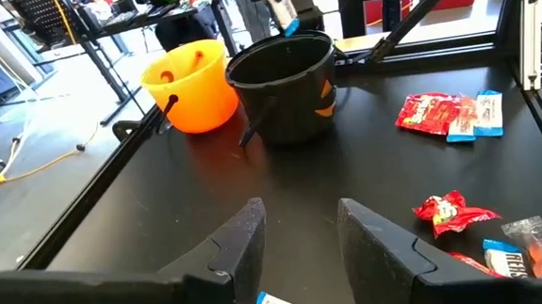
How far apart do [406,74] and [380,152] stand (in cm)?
21.5

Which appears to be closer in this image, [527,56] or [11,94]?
[527,56]

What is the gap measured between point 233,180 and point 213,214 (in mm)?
69

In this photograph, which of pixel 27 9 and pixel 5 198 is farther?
pixel 5 198

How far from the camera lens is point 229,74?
1.601 ft

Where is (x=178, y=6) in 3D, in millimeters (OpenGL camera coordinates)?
(-596, 939, -1971)

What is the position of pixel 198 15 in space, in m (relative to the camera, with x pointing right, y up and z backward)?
(-0.525, 0.984, -2.212)

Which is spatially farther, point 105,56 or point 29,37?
point 105,56

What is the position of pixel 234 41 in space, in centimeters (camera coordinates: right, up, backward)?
(-29.6, 88.0, -246.0)

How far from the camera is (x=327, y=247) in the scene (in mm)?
366

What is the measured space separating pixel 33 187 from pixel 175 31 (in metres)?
1.72

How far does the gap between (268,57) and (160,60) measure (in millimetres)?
248

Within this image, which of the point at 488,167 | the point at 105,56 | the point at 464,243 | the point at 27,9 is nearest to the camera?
the point at 464,243

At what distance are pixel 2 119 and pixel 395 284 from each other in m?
5.00

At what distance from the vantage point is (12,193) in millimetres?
2398

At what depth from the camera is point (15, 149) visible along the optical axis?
2998mm

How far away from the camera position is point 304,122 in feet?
1.53

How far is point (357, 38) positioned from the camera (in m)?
0.74

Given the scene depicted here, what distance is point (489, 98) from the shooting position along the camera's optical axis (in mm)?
446

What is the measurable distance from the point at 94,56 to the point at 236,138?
267.2 cm

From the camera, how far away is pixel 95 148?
8.415ft

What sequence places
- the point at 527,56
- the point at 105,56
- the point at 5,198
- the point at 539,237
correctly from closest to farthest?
the point at 539,237 → the point at 527,56 → the point at 5,198 → the point at 105,56

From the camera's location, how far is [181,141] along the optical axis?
630 millimetres
